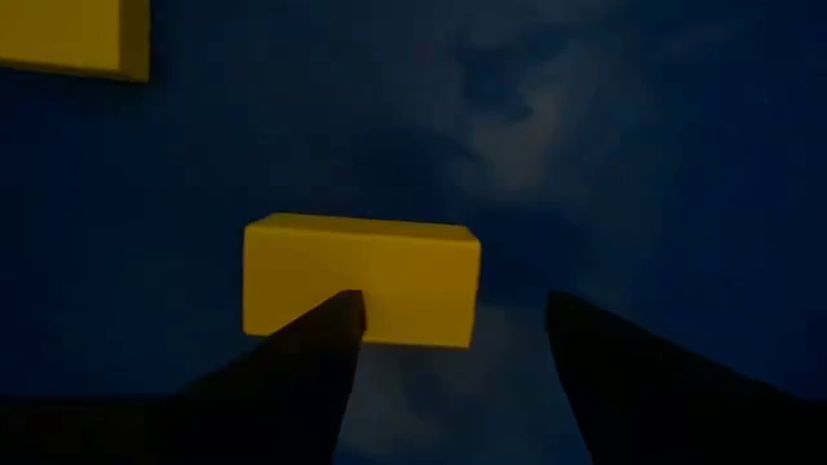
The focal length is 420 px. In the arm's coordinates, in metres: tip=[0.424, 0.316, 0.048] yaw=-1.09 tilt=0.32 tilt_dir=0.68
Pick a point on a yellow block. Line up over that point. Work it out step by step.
Yellow block: at (362, 279)
Going straight down, the gripper lands at: (455, 307)
Error right in the picture: about -0.024 m
Error up in the picture: about 0.007 m
Picture right, in the arm's axes = (cos(yaw), sin(yaw)) = (cos(-1.09), sin(-1.09)) = (0.462, -0.887)
Picture up, in the arm's axes = (-sin(yaw), cos(yaw)) = (0.887, 0.462)
Move = error right * picture right + error up * picture up = -0.024 * (0.462, -0.887) + 0.007 * (0.887, 0.462) = (-0.005, 0.025) m
Goal = tip + move = (0.424, 0.316) + (-0.005, 0.025) = (0.419, 0.341) m
Length of the move = sqrt((-0.005)^2 + 0.025^2) = 0.025 m
Lined up before the move (within 0.02 m)? 0.025 >= 0.02, so no
